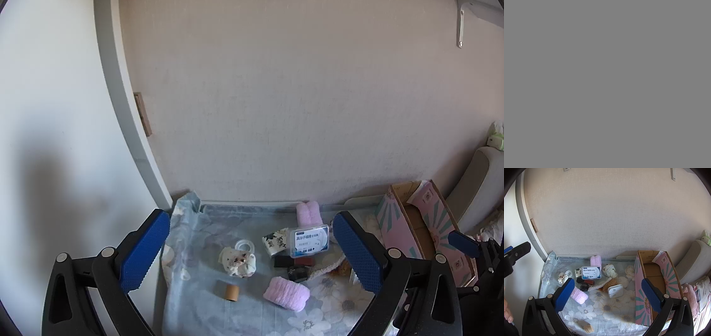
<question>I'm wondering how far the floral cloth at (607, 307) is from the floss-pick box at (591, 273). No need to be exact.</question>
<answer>15 cm</answer>
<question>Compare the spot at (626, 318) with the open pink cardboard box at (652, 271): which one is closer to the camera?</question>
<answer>The spot at (626, 318)</answer>
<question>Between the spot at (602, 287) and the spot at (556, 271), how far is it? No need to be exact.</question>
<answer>27 cm</answer>
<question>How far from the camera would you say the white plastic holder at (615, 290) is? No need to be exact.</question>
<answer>26 cm</answer>
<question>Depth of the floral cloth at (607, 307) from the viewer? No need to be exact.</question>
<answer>25 cm</answer>
